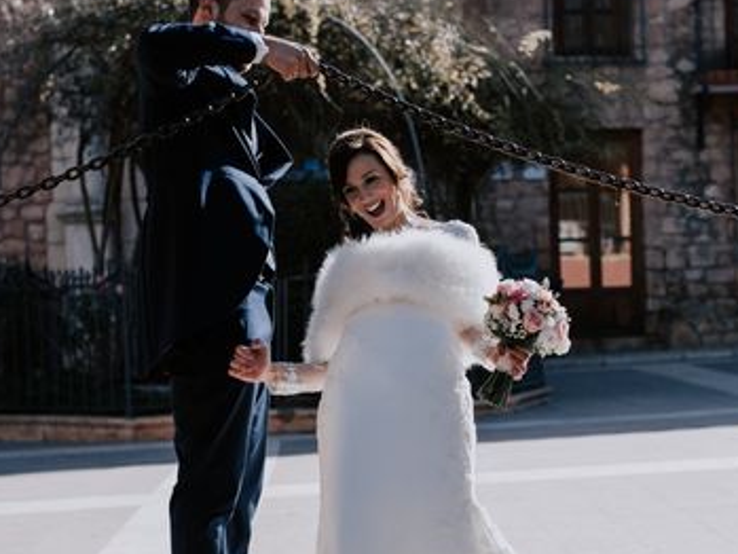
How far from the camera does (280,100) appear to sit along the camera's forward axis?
12848 mm

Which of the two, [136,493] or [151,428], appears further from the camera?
[151,428]

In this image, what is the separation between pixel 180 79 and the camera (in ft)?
14.0

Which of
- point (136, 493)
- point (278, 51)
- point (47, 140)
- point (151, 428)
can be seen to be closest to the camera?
point (278, 51)

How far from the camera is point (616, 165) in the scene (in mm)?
19263

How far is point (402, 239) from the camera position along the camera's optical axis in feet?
14.0

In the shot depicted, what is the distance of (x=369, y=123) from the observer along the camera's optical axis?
13120 millimetres

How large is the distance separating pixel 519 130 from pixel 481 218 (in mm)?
4858

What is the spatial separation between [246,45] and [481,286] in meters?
0.95

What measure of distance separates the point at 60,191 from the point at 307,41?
22.7 ft

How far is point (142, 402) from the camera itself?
12321 millimetres

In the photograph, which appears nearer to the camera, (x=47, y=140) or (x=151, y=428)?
(x=151, y=428)

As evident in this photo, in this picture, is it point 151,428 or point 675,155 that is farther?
point 675,155

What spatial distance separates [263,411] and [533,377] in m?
9.35

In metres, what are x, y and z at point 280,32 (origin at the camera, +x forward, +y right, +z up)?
(12.13, -0.70, 1.94)

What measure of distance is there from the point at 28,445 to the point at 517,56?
5869 mm

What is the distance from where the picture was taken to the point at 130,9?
39.6ft

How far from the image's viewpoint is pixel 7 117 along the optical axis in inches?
698

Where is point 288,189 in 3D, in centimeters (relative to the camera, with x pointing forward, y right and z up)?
(1380, -72, 79)

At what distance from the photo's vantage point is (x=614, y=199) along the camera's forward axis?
1885 centimetres

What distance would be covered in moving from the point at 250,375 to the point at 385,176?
0.70 m

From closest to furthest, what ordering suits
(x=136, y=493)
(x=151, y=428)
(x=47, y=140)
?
(x=136, y=493) < (x=151, y=428) < (x=47, y=140)

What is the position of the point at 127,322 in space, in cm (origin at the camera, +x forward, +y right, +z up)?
(1215, -190, -36)
